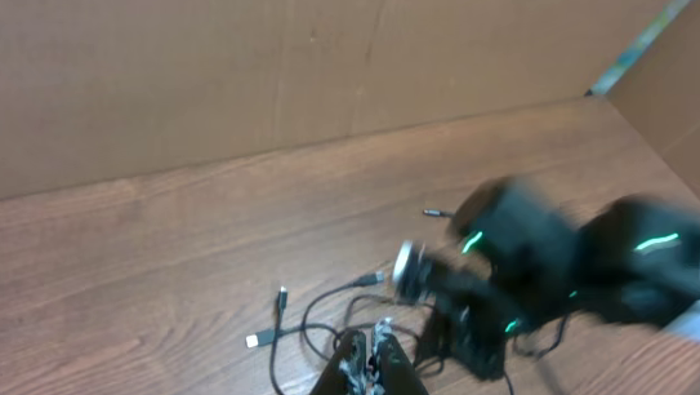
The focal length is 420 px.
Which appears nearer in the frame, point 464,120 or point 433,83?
point 433,83

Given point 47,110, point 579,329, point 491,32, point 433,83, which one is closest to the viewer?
point 47,110

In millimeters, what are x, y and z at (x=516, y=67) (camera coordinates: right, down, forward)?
(340, -265, 838)

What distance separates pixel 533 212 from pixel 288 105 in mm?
473

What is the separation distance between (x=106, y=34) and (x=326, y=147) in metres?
0.387

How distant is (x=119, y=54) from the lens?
51.1cm

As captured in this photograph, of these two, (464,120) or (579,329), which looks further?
(464,120)

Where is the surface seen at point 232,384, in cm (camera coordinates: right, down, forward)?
(-14.7, 23.4, 53.1)

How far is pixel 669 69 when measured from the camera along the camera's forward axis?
36.09 inches

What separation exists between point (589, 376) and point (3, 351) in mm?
790

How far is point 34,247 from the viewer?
1.923ft

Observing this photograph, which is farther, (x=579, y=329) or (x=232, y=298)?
(x=579, y=329)

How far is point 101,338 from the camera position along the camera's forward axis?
535 mm

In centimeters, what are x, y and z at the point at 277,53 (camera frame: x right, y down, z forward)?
(-10.0, -20.1, 59.4)

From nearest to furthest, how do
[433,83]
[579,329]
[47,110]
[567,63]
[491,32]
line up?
[47,110] → [579,329] → [491,32] → [433,83] → [567,63]

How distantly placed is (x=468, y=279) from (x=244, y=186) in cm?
44.2

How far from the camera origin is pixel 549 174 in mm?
855

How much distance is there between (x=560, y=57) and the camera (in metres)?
0.869

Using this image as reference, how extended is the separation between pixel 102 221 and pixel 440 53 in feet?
1.947

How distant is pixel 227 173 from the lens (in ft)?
2.331

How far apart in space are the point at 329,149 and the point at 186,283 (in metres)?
0.340

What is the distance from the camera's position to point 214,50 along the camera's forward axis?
0.553 m

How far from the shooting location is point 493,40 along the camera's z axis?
29.29 inches
